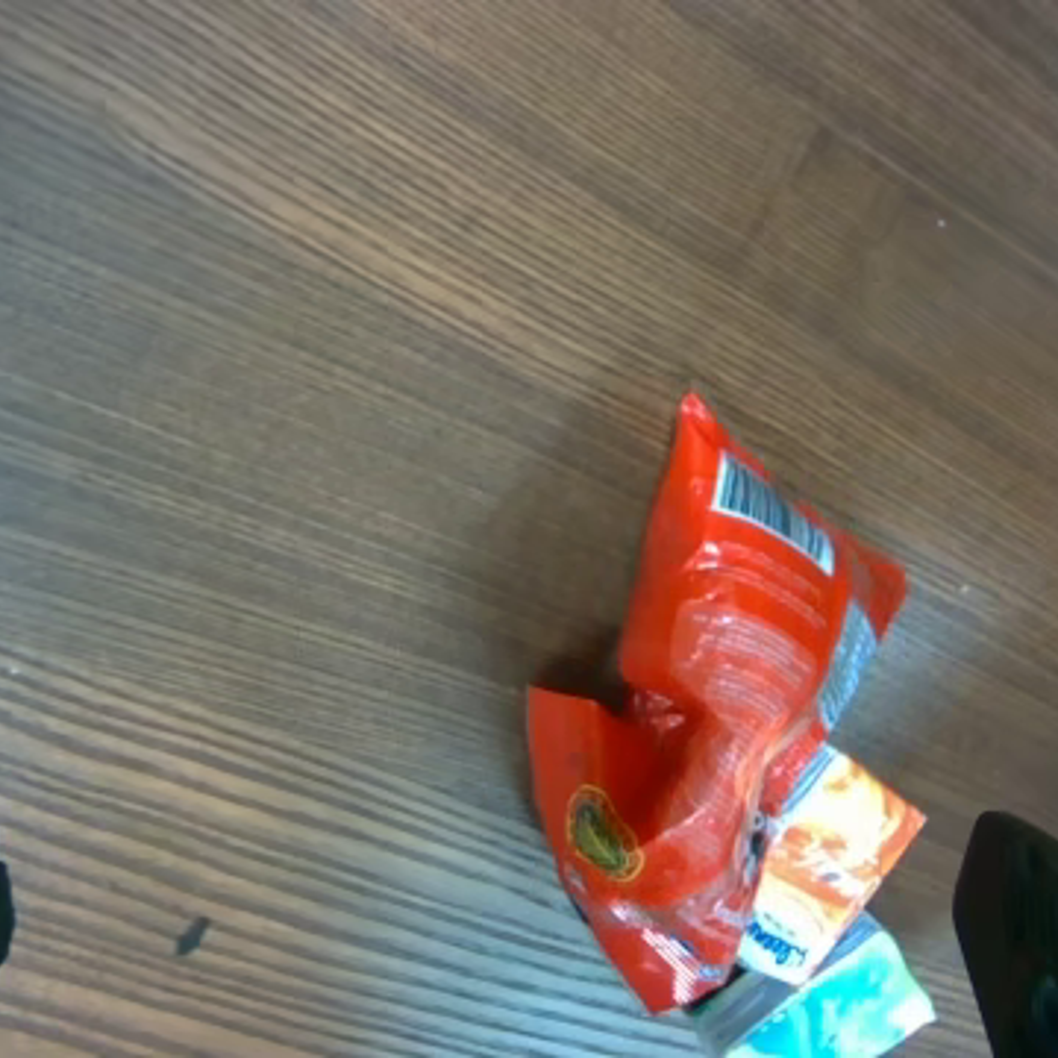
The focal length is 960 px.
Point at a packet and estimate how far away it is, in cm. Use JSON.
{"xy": [765, 592], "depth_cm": 24.3}
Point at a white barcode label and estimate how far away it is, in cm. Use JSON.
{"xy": [747, 498], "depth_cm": 24.9}
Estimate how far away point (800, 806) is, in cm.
29.2
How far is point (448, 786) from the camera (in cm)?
28.2
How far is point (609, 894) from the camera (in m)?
0.257
